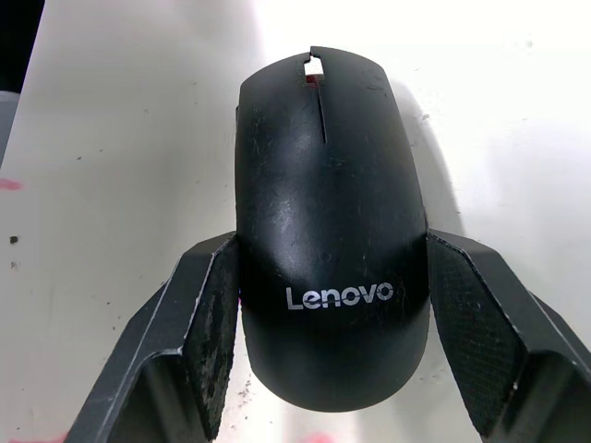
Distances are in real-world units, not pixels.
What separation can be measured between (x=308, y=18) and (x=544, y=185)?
12.5 centimetres

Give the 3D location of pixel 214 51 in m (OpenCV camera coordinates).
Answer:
(-0.036, -0.076, 0.165)

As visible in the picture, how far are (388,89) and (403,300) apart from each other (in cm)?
7.3

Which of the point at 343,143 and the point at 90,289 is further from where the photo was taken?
the point at 90,289

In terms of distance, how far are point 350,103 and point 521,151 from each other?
8.3 cm

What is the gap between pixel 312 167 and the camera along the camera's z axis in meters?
0.09

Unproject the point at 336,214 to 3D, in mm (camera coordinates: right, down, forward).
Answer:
(10, -1, 89)

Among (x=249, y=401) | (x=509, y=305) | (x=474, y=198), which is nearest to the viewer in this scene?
(x=509, y=305)

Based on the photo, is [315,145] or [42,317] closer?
[315,145]

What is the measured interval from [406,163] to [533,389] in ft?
0.22

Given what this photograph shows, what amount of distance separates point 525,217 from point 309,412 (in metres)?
0.10

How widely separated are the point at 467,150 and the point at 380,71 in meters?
0.05

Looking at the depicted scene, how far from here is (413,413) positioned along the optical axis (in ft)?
0.34

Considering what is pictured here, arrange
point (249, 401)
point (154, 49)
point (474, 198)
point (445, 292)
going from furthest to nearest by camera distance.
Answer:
point (154, 49), point (474, 198), point (249, 401), point (445, 292)

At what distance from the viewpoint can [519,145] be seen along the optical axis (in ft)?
0.47

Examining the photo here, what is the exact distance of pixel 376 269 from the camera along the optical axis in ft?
0.28

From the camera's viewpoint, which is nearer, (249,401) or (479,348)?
(479,348)

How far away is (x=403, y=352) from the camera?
0.282ft

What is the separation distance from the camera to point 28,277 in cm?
13.2

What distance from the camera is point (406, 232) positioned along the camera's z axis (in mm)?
92

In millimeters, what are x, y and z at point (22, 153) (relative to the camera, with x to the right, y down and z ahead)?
(-114, -27, 150)

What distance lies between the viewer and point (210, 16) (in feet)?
0.57

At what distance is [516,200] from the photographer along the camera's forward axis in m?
0.14
